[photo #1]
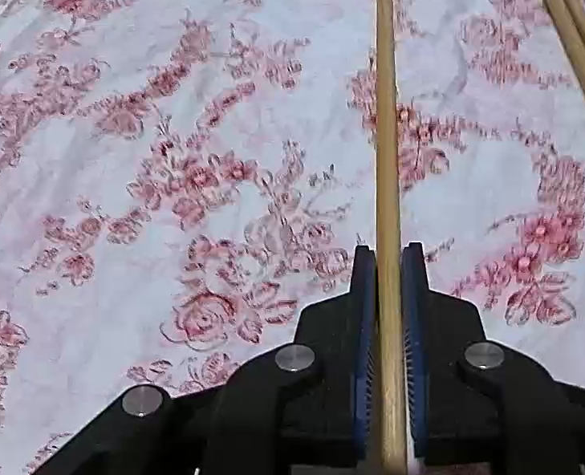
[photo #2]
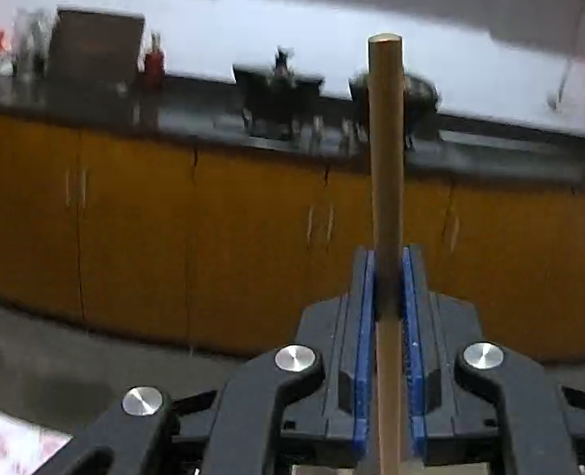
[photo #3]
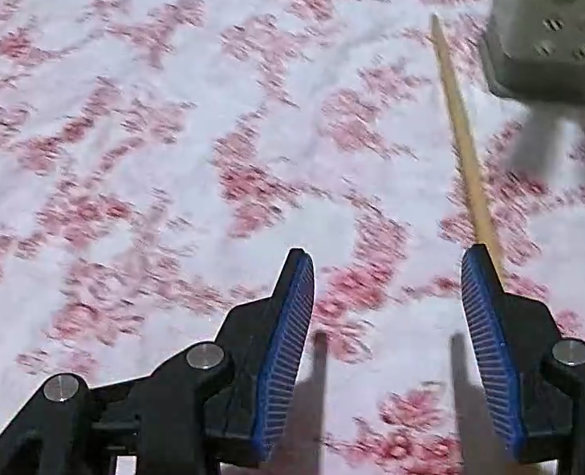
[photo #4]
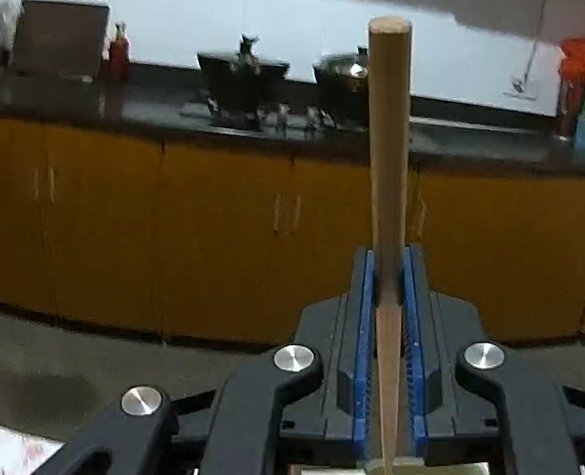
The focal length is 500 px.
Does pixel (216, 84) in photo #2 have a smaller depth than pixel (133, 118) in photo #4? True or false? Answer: false
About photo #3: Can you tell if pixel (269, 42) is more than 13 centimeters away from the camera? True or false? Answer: true
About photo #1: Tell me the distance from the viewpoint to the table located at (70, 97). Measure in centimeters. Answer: 18.8
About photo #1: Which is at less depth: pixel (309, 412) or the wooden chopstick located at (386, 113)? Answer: pixel (309, 412)
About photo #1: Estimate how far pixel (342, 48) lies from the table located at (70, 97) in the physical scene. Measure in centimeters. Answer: 11.5
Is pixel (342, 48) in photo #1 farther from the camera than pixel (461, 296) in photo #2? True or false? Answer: false
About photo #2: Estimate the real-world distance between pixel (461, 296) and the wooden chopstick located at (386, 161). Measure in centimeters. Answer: 154.8
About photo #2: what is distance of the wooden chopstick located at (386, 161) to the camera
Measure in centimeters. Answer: 9.1
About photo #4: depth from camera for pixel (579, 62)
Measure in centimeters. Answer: 172.3
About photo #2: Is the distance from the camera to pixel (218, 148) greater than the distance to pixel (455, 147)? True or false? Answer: false
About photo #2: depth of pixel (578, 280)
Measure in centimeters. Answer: 151.6
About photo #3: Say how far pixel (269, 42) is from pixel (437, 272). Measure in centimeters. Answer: 15.3
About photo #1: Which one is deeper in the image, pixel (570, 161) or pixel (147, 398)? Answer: pixel (570, 161)
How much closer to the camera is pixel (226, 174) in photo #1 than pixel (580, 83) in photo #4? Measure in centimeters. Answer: 159.6
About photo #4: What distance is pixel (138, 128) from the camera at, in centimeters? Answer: 134.3
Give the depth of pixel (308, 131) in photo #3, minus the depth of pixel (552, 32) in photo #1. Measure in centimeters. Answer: 4.2
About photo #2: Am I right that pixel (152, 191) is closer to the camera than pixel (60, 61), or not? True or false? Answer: true
